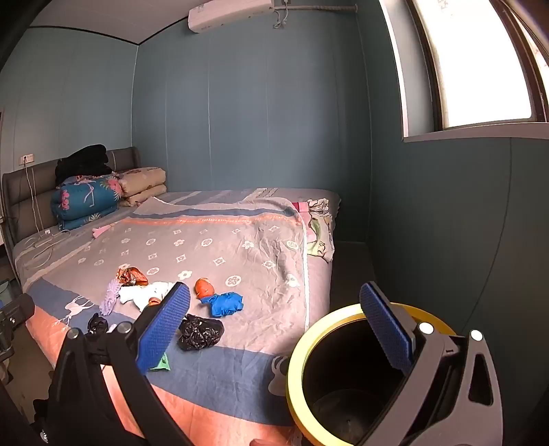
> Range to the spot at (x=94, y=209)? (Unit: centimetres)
121.1 cm
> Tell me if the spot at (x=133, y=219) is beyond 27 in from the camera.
yes
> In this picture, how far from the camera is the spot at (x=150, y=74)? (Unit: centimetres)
178.5 cm
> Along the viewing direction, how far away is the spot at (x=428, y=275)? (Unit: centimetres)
52.1 cm
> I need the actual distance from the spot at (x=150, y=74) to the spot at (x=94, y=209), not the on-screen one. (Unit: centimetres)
182.4 cm
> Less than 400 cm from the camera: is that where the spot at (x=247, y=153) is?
yes
